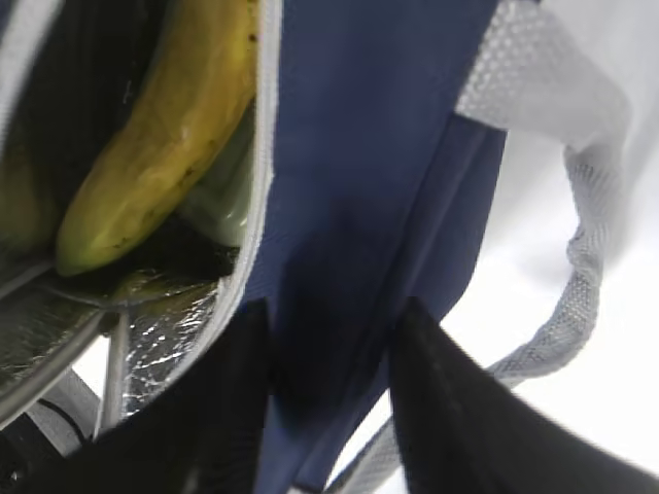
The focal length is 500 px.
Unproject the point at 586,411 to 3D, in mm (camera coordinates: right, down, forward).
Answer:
(116, 83, 232)

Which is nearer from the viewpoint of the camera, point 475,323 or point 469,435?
point 469,435

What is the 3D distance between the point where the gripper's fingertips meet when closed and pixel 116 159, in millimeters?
142

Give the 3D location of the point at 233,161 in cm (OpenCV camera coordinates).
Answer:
(-4.5, -3.1, 23.2)

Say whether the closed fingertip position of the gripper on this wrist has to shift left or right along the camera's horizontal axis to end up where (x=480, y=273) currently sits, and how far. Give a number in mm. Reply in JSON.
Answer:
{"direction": "right", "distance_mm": 73}

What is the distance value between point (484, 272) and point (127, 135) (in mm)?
174

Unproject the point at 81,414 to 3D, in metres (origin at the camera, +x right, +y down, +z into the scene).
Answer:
(-0.213, 0.159, 0.434)

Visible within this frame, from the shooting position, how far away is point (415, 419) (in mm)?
91

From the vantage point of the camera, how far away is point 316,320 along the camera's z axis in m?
0.111

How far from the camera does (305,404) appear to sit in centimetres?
11.5

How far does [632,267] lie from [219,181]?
185mm

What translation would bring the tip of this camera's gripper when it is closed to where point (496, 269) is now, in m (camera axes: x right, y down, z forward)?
(0.080, -0.006, 0.121)

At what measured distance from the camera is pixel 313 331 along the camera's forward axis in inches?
4.40

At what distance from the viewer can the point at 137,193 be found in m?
0.214

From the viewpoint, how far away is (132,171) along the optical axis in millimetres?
213

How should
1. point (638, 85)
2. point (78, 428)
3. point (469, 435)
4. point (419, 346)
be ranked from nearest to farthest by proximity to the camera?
point (469, 435) → point (419, 346) → point (638, 85) → point (78, 428)

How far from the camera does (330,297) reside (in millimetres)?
110

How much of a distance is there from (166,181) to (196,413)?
0.511 ft

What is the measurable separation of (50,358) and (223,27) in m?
0.146

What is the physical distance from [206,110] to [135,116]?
0.116 feet

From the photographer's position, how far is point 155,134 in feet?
0.689

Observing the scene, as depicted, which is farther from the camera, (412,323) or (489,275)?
(489,275)

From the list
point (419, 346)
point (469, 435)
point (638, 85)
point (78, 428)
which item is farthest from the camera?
point (78, 428)

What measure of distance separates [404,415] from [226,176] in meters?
0.161

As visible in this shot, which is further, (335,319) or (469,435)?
(335,319)

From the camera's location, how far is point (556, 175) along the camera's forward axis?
0.222 meters

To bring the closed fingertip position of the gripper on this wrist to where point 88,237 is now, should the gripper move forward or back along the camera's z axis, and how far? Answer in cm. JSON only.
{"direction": "forward", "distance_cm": 9.8}
